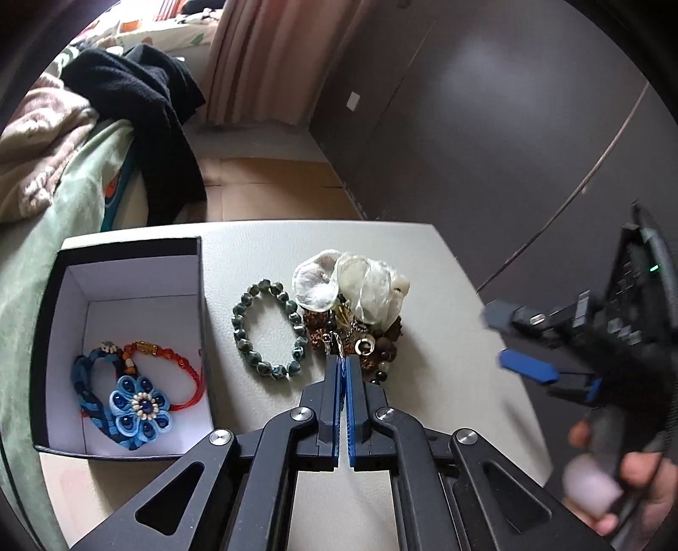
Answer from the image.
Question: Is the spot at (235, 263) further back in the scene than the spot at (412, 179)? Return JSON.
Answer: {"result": false}

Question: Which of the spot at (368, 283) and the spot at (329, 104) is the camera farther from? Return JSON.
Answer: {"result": "spot at (329, 104)"}

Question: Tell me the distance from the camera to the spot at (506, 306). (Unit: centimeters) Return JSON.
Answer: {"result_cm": 13.5}

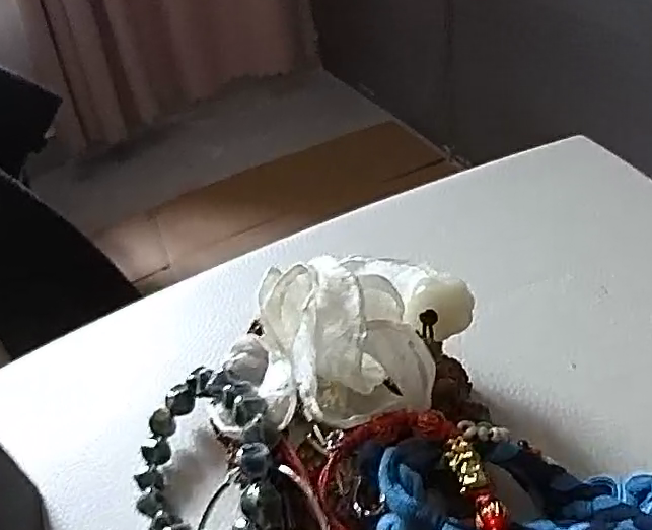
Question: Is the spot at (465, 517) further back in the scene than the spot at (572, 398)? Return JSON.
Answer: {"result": false}

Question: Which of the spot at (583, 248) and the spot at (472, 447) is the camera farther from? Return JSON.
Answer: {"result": "spot at (583, 248)"}

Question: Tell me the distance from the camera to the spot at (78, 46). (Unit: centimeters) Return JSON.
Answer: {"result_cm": 132.7}

